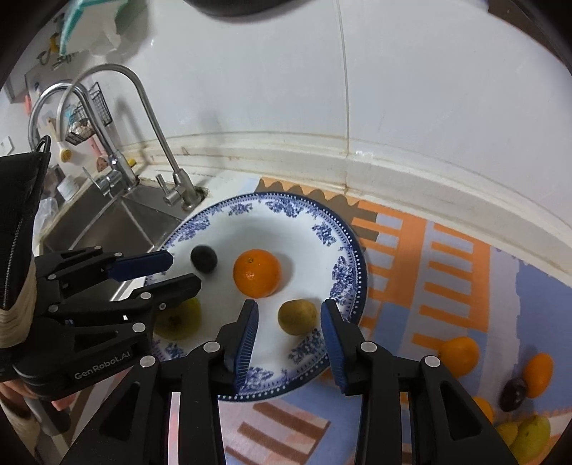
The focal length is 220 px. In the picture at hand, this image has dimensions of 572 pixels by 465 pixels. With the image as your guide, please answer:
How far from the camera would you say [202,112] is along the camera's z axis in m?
0.288

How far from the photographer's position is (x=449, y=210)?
20.2 cm

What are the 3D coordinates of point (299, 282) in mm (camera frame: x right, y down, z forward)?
(8, 31, 186)

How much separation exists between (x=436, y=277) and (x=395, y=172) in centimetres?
12.0

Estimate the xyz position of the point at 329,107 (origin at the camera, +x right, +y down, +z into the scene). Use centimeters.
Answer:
(4.4, -15.3, 20.6)

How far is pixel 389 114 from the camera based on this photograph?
179 mm

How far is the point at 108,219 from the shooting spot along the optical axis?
36.7 cm

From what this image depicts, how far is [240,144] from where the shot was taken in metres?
0.299

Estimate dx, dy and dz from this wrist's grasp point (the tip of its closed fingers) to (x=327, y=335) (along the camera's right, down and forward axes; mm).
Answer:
(17, 7, -30)

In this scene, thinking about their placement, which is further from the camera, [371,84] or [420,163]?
[420,163]

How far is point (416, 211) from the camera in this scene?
0.220m

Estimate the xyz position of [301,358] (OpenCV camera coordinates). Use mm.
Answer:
(8, 77, 138)

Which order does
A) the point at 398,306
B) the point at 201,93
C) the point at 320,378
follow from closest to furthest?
the point at 320,378, the point at 398,306, the point at 201,93

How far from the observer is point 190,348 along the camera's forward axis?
0.153 meters

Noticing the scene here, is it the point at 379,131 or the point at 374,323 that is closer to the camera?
the point at 374,323

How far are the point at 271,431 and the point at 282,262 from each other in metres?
0.146

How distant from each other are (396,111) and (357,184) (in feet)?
0.337

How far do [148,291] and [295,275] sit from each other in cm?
12.0

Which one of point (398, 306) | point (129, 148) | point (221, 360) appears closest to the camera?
point (221, 360)

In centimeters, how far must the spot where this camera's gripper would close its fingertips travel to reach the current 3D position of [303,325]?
2.4

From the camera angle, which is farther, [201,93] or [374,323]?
[201,93]

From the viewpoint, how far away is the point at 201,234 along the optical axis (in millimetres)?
237

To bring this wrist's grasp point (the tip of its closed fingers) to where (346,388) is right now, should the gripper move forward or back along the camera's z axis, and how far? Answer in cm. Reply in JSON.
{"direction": "back", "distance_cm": 6.3}

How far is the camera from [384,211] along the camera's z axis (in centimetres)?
22.0

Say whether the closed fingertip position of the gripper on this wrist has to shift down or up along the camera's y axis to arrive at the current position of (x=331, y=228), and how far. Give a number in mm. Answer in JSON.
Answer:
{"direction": "up", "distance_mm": 54}

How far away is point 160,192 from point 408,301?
434 mm

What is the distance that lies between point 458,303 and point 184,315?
0.229 metres
